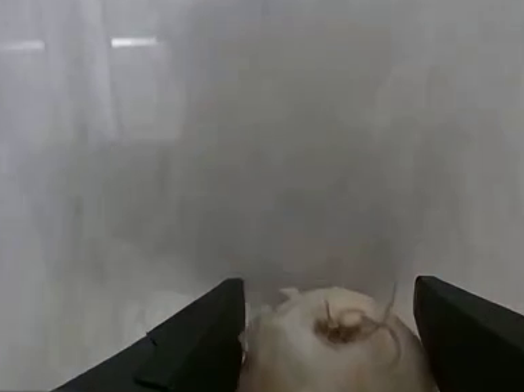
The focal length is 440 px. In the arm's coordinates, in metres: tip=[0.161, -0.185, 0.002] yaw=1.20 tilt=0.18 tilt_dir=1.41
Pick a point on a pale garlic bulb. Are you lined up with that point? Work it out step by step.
Pale garlic bulb: at (336, 372)
Where the gripper would land: (327, 302)
Error right in the picture ≈ -0.004 m
Error up in the picture ≈ -0.003 m
Picture right, in the arm's axes = (cos(yaw), sin(yaw)) = (cos(1.20), sin(1.20)) = (0.362, 0.932)
Picture up, in the arm's axes = (-sin(yaw), cos(yaw)) = (-0.932, 0.362)
Move = error right · picture right + error up · picture up = -0.004 · (0.362, 0.932) + (-0.003) · (-0.932, 0.362) = (0.001, -0.005) m
New position = tip + move = (0.161, -0.185) + (0.001, -0.005) = (0.162, -0.190) m
Length of the move = √(0.001² + (-0.005)²) = 0.005 m
Lined up (within 0.02 m)? 0.005 < 0.02, so yes
